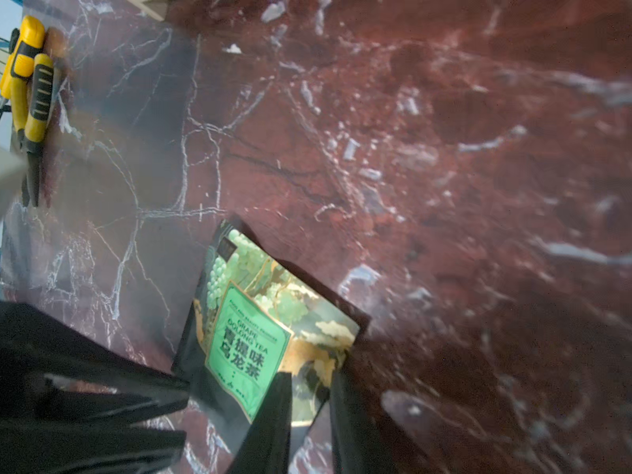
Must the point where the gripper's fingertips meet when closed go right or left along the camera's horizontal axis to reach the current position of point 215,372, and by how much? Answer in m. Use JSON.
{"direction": "left", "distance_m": 0.047}

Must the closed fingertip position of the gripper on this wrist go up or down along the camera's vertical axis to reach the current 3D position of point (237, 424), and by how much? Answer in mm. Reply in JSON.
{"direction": "down", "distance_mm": 31}

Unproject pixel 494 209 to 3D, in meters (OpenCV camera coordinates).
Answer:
(0.050, -0.007, 0.076)

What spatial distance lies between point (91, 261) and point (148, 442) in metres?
0.179

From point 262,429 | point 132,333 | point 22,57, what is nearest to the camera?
point 262,429

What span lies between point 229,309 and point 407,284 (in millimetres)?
80

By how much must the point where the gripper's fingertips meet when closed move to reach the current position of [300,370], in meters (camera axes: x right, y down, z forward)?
(-0.005, -0.001, 0.009)

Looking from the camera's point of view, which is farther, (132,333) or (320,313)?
(132,333)

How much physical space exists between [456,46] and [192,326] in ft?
0.513

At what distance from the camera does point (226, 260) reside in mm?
124

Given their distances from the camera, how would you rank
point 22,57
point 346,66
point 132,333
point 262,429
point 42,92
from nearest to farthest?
1. point 262,429
2. point 346,66
3. point 132,333
4. point 42,92
5. point 22,57

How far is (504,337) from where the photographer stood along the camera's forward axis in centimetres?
7.5

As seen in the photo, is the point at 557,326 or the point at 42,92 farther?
the point at 42,92

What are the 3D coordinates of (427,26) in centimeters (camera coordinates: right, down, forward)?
(3.6, -6.3, 8.6)

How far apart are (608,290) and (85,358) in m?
0.172

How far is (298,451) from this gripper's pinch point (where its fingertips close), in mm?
35

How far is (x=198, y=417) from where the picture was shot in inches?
5.61

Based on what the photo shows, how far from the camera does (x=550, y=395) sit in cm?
7.0

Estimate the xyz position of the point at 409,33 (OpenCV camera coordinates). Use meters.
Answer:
(0.031, -0.063, 0.088)

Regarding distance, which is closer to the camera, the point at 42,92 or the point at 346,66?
the point at 346,66

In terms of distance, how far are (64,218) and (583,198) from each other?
365mm

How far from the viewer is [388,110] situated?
9.2cm

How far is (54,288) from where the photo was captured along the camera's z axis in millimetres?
267

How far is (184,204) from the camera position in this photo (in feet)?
0.500

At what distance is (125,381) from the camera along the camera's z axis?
114 millimetres

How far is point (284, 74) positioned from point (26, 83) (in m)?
0.421

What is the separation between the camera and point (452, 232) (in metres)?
0.082
